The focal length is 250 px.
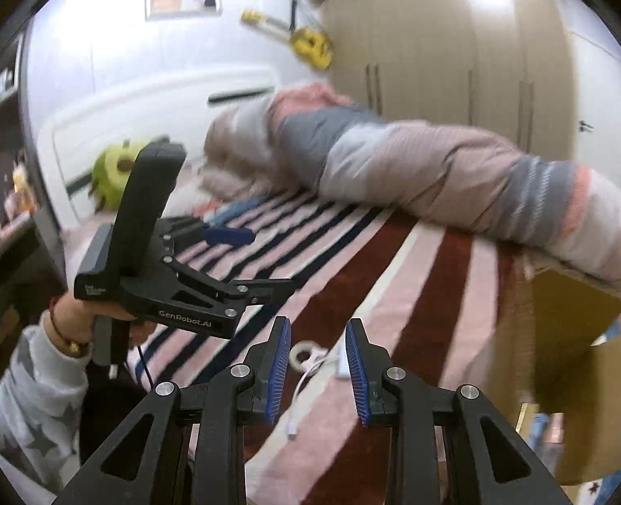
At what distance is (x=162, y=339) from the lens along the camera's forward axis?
0.357 m

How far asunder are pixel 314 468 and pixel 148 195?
0.281 meters

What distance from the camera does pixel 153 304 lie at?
0.129m

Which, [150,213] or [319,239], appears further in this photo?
[319,239]

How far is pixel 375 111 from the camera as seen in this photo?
6.144ft

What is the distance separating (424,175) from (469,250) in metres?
0.193

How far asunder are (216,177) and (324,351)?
702 millimetres

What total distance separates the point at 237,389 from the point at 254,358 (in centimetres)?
1.8

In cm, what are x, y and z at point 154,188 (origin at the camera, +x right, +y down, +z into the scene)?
(-8.7, -3.7, 11.7)

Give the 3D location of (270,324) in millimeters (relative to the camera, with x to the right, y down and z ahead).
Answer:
(-62, 109, 370)

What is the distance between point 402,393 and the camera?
0.066 meters

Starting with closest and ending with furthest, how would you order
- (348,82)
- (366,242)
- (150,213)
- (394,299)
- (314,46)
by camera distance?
(150,213), (394,299), (366,242), (314,46), (348,82)

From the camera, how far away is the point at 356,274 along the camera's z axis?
441 mm

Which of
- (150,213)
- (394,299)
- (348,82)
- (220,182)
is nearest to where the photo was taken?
(150,213)

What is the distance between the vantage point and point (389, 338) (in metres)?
0.314

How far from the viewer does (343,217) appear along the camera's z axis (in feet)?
2.149

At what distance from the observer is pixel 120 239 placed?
0.119 metres

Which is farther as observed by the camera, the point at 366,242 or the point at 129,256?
the point at 366,242

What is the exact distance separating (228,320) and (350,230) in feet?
1.584

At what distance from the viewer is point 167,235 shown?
0.196 m

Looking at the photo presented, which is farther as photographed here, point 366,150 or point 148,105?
point 148,105

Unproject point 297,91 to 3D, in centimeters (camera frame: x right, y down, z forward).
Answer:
(-4.4, -51.9, 68.7)

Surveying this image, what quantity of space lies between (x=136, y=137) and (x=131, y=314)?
3.573 feet
